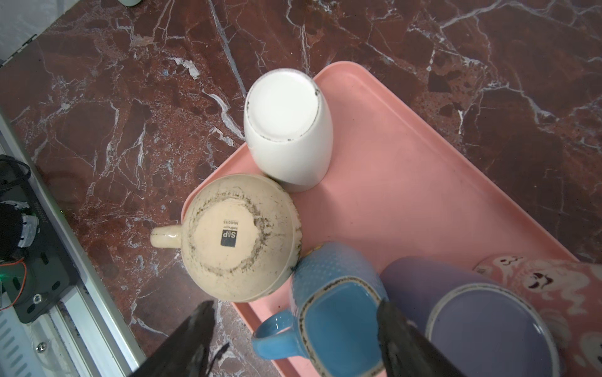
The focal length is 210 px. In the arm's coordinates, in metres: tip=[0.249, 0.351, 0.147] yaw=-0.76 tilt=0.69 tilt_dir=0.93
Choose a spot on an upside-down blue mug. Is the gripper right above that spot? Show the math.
Upside-down blue mug: pixel (339, 313)
Where the gripper would land: (301, 291)
Gap right in the image ≈ 0.022 m
Gap up in the image ≈ -0.009 m
Image right, in the arm's axes = (cos(yaw), sin(yaw)) = (cos(-0.76), sin(-0.76)) = (0.725, -0.689)
Image up, in the arm's axes = (-sin(yaw), cos(yaw)) = (0.689, 0.725)
Move = gap right * image right + gap up * image up = 0.022 * (0.725, -0.689) + (-0.009) * (0.689, 0.725) = (0.010, -0.022) m
New position = tip + move = (0.249, 0.351) + (0.010, -0.022) = (0.259, 0.329) m
Distance to move = sqrt(0.010^2 + (-0.022)^2) = 0.024 m
Lined up (within 0.02 m)? 0.024 >= 0.02, so no
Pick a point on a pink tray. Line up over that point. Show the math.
Pink tray: pixel (390, 162)
Where the gripper would land: (301, 291)
Gap right in the image ≈ 0.092 m
Gap up in the image ≈ 0.108 m
Image right, in the arm's axes = (cos(yaw), sin(yaw)) = (cos(-0.76), sin(-0.76)) = (0.725, -0.689)
Image up, in the arm's axes = (-sin(yaw), cos(yaw)) = (0.689, 0.725)
Move = gap right * image right + gap up * image up = 0.092 * (0.725, -0.689) + 0.108 * (0.689, 0.725) = (0.141, 0.015) m
New position = tip + move = (0.249, 0.351) + (0.141, 0.015) = (0.390, 0.366) m
Distance to move = sqrt(0.141^2 + 0.015^2) = 0.142 m
Lined up to begin with (within 0.02 m)? 0.142 >= 0.02, so no
